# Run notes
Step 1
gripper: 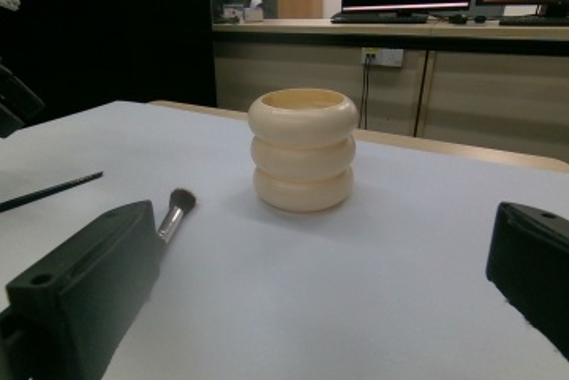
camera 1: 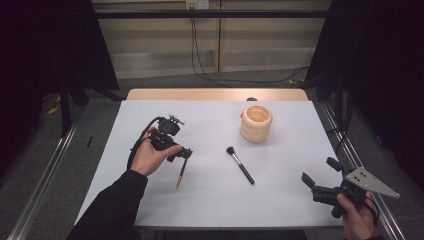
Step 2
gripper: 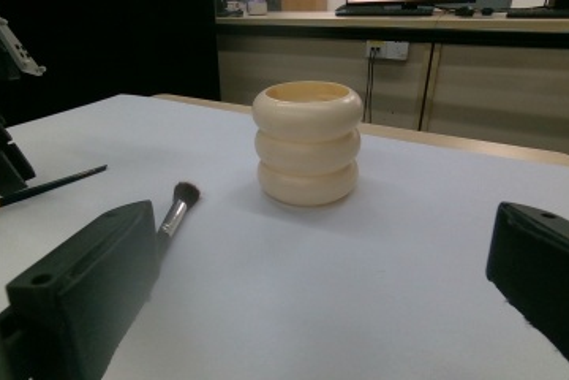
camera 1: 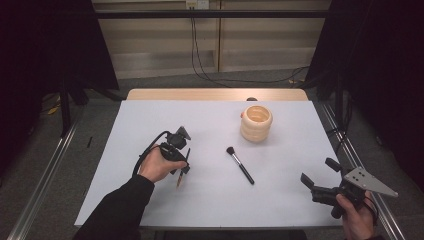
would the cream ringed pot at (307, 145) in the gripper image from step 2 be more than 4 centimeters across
Yes.
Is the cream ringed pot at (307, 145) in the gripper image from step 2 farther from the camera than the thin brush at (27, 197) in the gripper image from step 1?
No.
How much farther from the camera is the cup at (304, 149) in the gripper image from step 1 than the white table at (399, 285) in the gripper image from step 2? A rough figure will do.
6 centimeters.
